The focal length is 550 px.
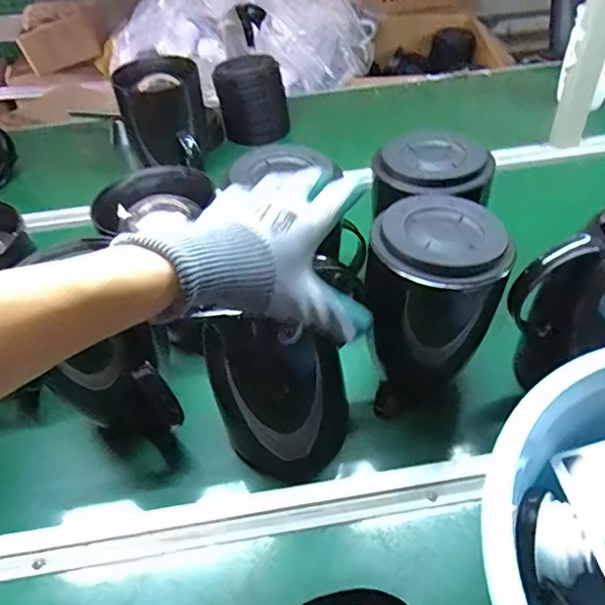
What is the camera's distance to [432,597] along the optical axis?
45.3 centimetres

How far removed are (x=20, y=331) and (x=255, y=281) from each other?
5.15 inches

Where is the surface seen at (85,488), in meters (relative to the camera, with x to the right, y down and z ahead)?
(-0.223, 0.191, 0.563)

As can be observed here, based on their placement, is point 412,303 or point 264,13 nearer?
point 412,303

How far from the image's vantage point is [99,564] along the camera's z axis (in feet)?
1.605

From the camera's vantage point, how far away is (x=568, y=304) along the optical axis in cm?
52.6

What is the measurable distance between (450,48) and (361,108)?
0.774 meters

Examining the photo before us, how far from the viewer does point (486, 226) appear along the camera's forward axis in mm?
493

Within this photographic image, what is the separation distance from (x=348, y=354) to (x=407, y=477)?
0.457ft

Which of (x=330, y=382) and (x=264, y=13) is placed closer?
(x=330, y=382)

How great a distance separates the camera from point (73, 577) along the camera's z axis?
18.97 inches

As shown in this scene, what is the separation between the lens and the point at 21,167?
1055 millimetres

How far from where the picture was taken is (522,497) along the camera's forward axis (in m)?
0.435

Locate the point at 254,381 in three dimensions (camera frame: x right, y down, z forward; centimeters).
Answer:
(-4.4, 7.2, 50.2)

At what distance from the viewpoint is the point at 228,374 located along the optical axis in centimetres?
49.1

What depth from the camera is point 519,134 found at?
1123mm

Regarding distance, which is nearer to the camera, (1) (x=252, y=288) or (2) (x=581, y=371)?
(1) (x=252, y=288)

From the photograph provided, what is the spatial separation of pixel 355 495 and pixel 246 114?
0.704 meters

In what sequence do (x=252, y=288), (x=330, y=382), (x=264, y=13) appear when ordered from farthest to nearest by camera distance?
(x=264, y=13), (x=330, y=382), (x=252, y=288)

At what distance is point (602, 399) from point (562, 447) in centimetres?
5.2

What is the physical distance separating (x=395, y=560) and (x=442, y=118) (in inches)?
37.64

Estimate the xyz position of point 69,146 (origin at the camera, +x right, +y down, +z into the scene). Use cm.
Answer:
(-46.8, -31.4, 110.0)

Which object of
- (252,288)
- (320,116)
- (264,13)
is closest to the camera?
(252,288)
